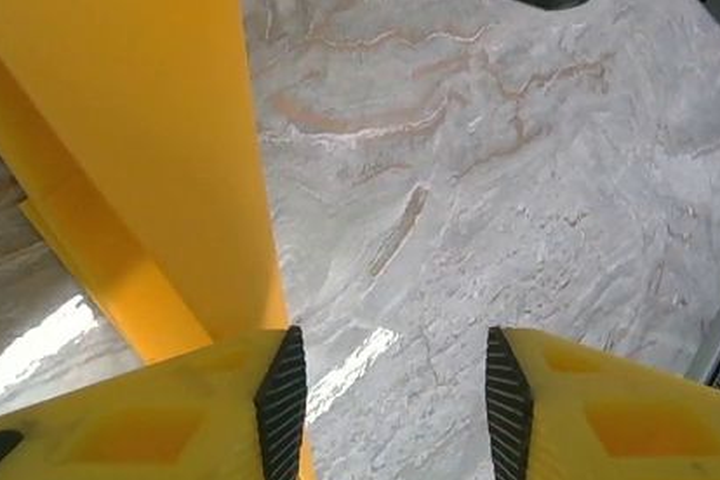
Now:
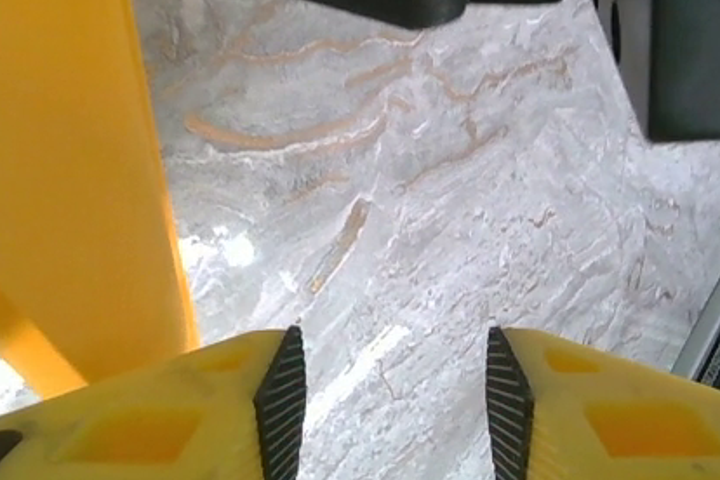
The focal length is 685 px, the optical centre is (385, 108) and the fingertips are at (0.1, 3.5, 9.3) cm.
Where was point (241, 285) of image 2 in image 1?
[312, 262]
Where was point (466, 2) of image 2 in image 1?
out of view
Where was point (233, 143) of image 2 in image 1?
[313, 125]
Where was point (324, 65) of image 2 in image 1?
[395, 55]
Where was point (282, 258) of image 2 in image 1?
[349, 239]
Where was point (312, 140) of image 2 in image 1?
[380, 126]
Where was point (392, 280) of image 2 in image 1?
[442, 268]
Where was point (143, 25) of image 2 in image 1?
[243, 5]
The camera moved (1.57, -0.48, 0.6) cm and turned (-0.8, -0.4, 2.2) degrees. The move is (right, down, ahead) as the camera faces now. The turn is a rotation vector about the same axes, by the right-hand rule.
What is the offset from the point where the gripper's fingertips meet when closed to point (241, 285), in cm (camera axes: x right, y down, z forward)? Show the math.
In image 1: (312, 262)
Lens distortion: small
With the camera's turn undone = (312, 262) rotated by (0.8, 0.4, -2.2) degrees = (323, 254)
Shift in x = 323 − 241 = 82 px
Pixels from centre = 323 − 385 = -62 px
Depth = (focal length × move right − pixels from centre × move ahead) / shift = (685 × 1.57 − (-62) × 0.6) / 82 = (1075.45 − (-37.2)) / 82 = 1112.65 / 82 = 13.6 cm
Right of the camera = (x − centre x) × depth / focal length = (241 − 385) × 13.6 / 685 = -2.9 cm
Down from the camera = (y − centre y) × depth / focal length = (285 − 108) × 13.6 / 685 = 3.5 cm
Offset = (right, down, depth) − fingertips = (-2.9, 3.5, 13.6) − (0.1, 3.5, 9.3) = (-3.0, 0.0, 4.3) cm
Between the fingers? no
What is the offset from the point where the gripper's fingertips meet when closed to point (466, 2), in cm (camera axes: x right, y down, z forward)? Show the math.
In image 1: out of view, so can't triangulate
Depth ≈ 7.4 cm
Right of the camera = (x − centre x) × depth / focal length = (466 − 385) × 7.4 / 685 = 0.9 cm
Down from the camera = (y − centre y) × depth / focal length = (2 − 108) × 7.4 / 685 = -1.1 cm
Offset = (right, down, depth) − fingertips = (0.9, -1.1, 7.4) − (0.1, 3.5, 9.3) = (0.8, -4.6, -1.9) cm
Between the fingers? no
